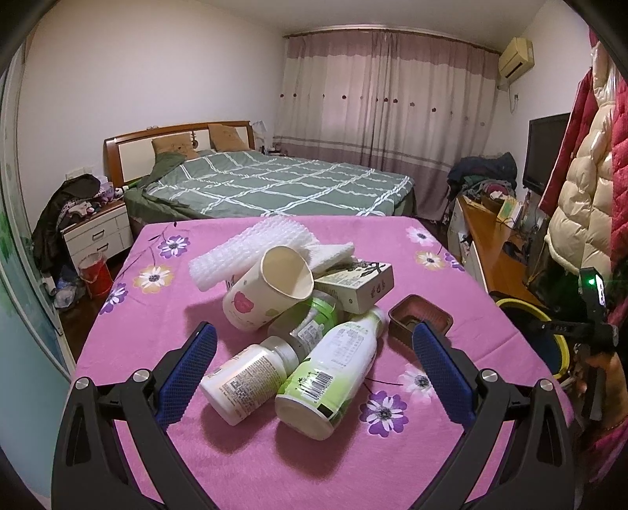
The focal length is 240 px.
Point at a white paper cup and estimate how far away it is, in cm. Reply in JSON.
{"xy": [271, 292], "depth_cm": 19.8}
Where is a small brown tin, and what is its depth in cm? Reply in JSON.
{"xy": [422, 306], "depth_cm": 27.7}
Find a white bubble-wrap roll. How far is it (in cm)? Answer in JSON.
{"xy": [251, 247], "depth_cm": 26.8}
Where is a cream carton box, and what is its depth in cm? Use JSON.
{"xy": [359, 283], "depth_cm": 23.4}
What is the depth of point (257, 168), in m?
1.982
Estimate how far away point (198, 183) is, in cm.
150.2
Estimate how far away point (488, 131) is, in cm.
203.2
